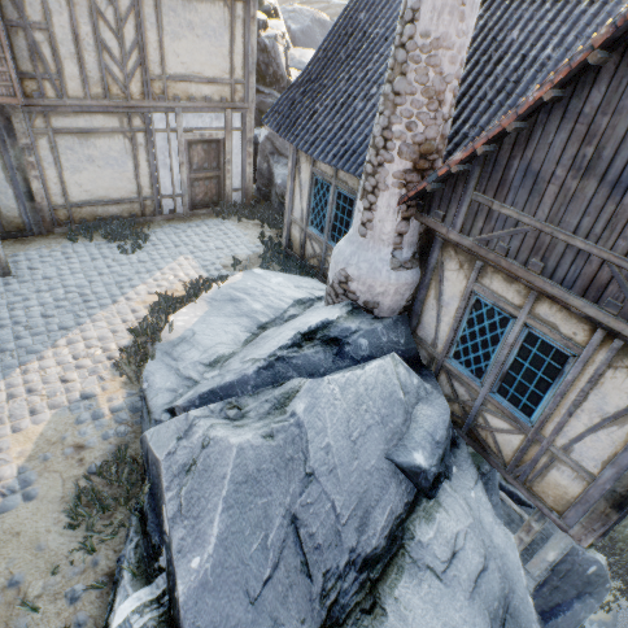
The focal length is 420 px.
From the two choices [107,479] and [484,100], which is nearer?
[107,479]

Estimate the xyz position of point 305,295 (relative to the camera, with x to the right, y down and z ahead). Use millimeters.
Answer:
(-175, -395, 9093)

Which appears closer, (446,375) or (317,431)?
(317,431)

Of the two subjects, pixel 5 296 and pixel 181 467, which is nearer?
pixel 181 467

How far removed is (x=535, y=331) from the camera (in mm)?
5318

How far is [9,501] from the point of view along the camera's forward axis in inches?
205

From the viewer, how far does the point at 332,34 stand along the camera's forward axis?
9.68 m

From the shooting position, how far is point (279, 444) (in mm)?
4661

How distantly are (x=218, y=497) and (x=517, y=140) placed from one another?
16.8 ft

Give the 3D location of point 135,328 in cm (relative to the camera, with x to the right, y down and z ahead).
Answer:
(-335, 30, 787)

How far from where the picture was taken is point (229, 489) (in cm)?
418

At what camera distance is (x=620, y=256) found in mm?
4176

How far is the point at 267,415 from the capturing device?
5.04m

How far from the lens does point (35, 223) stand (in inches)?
416

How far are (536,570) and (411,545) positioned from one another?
4775 millimetres

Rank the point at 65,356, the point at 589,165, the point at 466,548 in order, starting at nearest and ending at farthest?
the point at 589,165 < the point at 466,548 < the point at 65,356

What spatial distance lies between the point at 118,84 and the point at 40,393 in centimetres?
747

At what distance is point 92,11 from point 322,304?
312 inches

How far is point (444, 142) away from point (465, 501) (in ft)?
16.7

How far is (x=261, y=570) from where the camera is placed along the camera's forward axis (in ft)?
13.4

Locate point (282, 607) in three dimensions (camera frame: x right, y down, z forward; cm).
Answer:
(-31, 294, 406)

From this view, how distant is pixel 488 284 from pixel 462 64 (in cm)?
287

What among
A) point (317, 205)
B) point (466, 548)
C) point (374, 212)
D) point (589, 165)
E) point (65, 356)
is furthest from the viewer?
point (317, 205)
